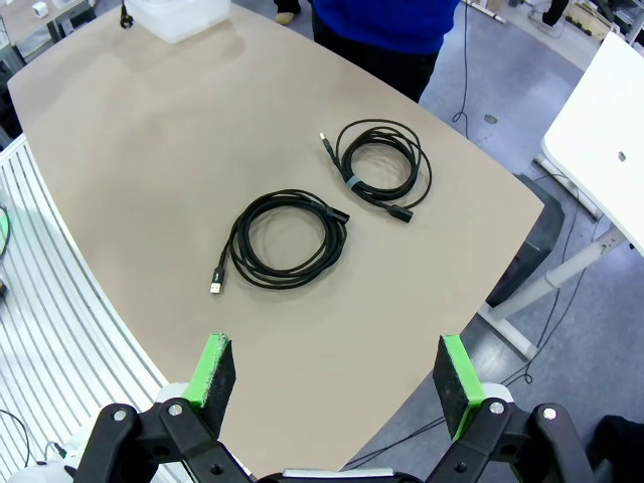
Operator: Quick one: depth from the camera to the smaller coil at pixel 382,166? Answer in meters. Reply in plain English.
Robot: The distance between the lens and the smaller coil at pixel 382,166 is 0.55m.
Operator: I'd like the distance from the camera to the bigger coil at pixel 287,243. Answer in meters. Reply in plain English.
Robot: Looking through the camera, the bigger coil at pixel 287,243 is about 0.49m away.
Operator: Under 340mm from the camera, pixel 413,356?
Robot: no
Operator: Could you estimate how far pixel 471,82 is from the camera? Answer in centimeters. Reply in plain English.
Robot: From the viewpoint of this photo, pixel 471,82 is 205cm away.
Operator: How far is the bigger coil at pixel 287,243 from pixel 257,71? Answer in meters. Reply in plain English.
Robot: From the bigger coil at pixel 287,243 to pixel 257,71 it is 0.37m.
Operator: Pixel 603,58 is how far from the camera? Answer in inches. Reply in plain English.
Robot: The distance from the camera to pixel 603,58 is 33in.
